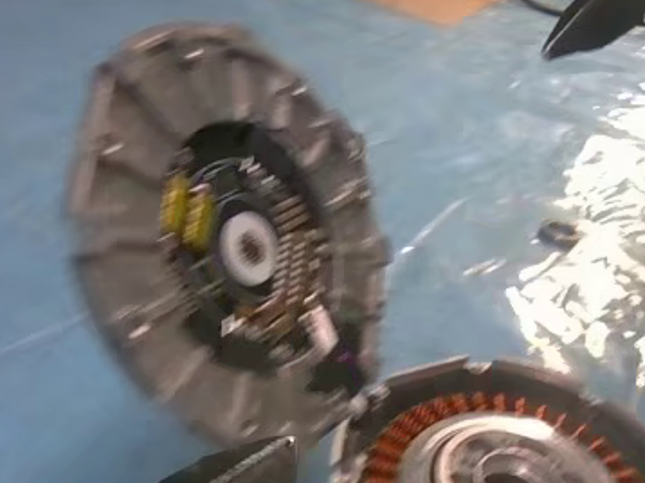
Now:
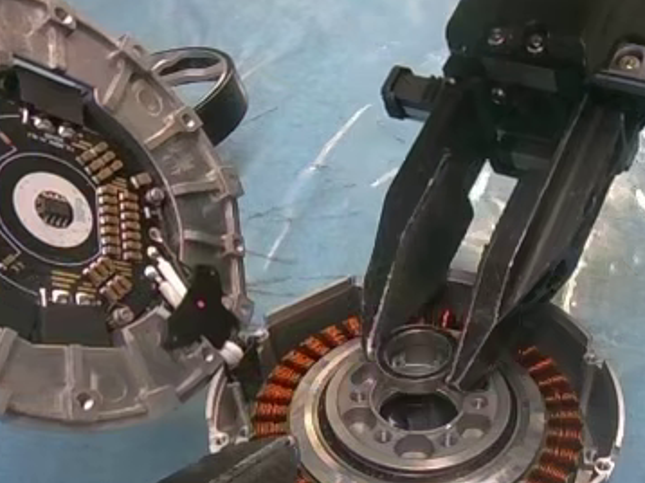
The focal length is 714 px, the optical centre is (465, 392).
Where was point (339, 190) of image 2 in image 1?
[458, 246]
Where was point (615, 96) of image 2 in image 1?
moved
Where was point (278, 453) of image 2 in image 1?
on the gripper
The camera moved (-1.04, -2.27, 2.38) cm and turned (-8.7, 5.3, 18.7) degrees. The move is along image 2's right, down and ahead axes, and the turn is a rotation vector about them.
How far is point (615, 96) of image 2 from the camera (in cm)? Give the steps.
In image 1: it moved, so can't triangulate
Depth by eye ≈ 15.0 cm
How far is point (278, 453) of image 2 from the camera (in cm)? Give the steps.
In image 1: it moves with the camera, so can't triangulate
Depth by eye ≈ 9.8 cm
